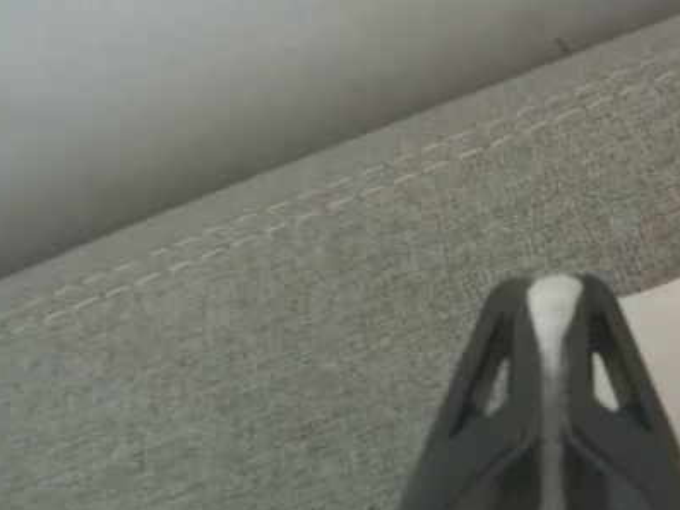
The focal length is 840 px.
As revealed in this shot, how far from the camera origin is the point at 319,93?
0.28 meters

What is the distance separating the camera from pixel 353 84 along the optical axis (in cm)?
27.9

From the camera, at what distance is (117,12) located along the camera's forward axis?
23.6 centimetres

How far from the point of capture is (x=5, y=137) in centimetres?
27.8

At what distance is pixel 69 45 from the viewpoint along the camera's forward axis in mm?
244

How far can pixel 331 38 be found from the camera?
0.852 feet
